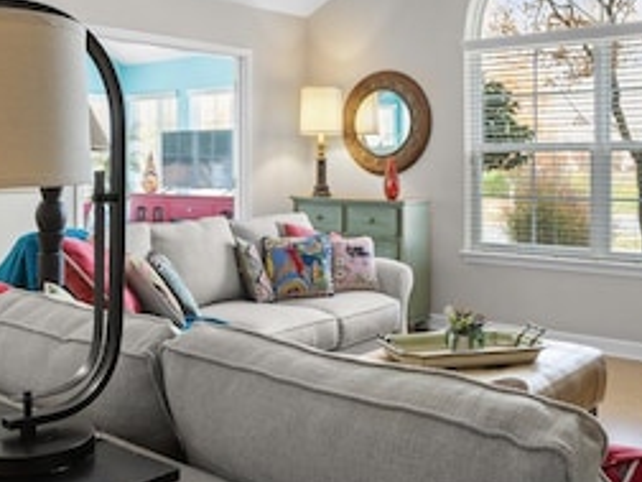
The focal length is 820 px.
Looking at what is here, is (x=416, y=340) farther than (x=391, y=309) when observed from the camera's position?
No

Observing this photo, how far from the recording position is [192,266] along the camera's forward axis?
404 cm

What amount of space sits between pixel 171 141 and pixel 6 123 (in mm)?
6942

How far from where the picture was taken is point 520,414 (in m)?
1.08

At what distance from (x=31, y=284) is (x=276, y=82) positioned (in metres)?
3.27

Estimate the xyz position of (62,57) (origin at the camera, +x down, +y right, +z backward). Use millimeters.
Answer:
(-251, -355, -1079)

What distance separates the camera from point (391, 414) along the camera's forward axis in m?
1.15

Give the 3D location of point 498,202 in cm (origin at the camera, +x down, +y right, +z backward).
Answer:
(-27, 115, -564)

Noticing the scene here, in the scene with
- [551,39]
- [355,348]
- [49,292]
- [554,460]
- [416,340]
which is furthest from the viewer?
[551,39]

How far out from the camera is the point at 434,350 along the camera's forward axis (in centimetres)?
314

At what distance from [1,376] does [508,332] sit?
7.93 ft

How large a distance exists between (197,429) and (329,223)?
14.7ft

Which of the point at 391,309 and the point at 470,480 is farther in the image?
the point at 391,309

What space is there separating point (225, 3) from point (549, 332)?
9.88 ft

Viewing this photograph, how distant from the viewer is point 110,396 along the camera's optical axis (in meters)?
1.45

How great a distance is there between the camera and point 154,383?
1.42m

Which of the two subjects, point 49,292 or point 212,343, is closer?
point 212,343

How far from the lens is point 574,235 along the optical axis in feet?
17.7

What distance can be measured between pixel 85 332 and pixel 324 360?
19.7 inches

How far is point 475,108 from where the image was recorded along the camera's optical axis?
5.63 meters

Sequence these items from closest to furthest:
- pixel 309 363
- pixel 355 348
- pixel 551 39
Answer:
pixel 309 363, pixel 355 348, pixel 551 39

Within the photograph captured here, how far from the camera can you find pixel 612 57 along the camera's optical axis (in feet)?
16.8

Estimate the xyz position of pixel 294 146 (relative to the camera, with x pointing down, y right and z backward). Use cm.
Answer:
(-72, -22, -623)
